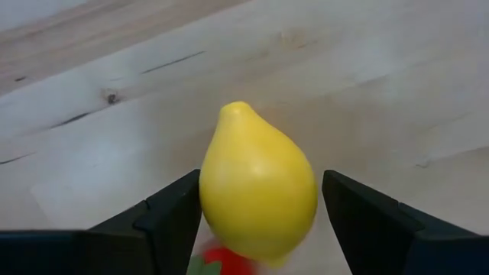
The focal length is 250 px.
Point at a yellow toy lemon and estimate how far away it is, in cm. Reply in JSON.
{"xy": [258, 192], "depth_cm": 8.4}
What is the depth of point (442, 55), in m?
0.096
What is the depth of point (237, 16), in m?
0.095
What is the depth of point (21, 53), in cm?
10.2
